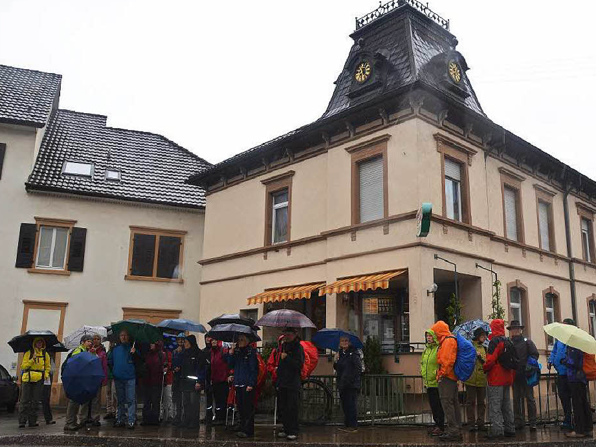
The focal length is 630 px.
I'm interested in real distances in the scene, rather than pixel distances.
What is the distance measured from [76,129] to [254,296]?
14580mm

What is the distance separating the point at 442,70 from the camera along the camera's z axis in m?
18.9

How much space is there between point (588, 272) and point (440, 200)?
32.6 ft

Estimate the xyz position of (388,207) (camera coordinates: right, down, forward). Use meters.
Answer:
(2.44, -0.44, 16.85)

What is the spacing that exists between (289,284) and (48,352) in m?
7.91

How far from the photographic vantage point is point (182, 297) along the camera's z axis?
84.0 ft

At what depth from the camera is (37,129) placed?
967 inches

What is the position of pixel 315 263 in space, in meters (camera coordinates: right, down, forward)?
(0.53, 1.21, 18.91)

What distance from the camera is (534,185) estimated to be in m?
21.3

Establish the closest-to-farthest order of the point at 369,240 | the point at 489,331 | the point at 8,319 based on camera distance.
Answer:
the point at 489,331 → the point at 369,240 → the point at 8,319

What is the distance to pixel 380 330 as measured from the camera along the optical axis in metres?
17.7

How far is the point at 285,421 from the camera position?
35.4 ft

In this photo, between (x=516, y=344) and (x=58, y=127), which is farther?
(x=58, y=127)

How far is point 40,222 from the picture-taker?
24196 millimetres

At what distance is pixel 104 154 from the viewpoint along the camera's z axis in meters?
27.8

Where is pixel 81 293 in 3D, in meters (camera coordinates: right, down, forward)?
(-8.31, 2.68, 24.20)

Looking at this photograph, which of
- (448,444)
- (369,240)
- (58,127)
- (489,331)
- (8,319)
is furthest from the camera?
(58,127)

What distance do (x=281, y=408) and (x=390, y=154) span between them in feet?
28.0

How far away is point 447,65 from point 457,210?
454 cm

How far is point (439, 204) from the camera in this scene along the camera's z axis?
1679cm

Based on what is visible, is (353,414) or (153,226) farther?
(153,226)

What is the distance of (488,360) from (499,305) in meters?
7.90

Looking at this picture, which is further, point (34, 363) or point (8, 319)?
point (8, 319)
